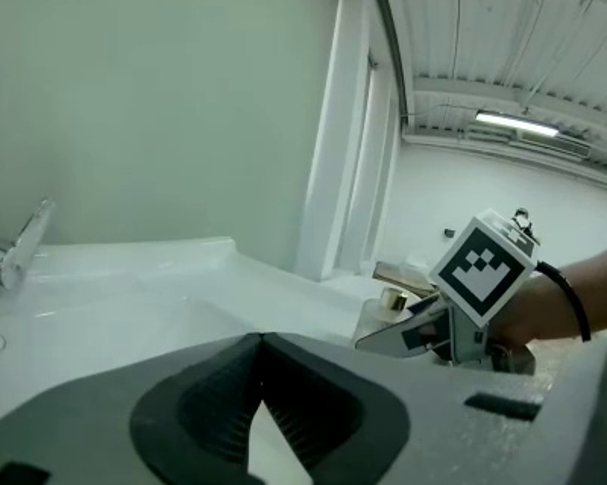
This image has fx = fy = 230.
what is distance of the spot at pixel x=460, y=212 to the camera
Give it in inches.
161.2 in.
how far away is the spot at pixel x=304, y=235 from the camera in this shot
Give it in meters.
1.435 m.
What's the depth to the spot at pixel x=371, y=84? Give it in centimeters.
228.0 cm.
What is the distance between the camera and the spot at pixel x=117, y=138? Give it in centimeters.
35.5 cm.
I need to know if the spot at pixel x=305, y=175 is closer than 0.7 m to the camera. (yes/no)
No.
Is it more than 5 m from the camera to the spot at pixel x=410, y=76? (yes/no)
No.
